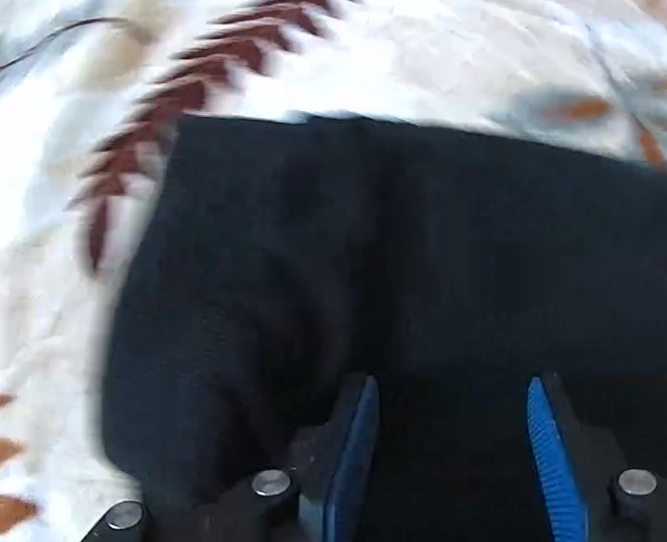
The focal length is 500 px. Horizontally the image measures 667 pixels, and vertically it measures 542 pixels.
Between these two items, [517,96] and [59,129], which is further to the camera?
[517,96]

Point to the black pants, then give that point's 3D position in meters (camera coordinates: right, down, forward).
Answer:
(537,262), at (0.059, -0.002, 0.139)

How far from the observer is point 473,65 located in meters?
0.209

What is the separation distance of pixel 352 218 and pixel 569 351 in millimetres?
71

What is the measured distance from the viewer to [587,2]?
25.1 cm

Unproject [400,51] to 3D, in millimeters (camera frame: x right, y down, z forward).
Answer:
(27, -99, 211)

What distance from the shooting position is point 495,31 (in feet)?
0.734

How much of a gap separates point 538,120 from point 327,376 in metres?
0.142

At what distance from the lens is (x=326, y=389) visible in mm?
125

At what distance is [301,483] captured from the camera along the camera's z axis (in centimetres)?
8.1

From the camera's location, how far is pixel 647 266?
13.8cm

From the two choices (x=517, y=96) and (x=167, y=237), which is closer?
(x=167, y=237)

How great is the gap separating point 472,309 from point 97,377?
109 mm

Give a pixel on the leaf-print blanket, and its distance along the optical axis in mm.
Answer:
[373, 33], 218 mm

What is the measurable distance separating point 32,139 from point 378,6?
0.572ft

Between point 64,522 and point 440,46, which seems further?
point 440,46

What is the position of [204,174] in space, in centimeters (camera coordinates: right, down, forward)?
(-4.1, -2.9, 15.0)

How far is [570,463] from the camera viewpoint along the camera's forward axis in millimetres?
77

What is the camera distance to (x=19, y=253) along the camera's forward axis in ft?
0.488
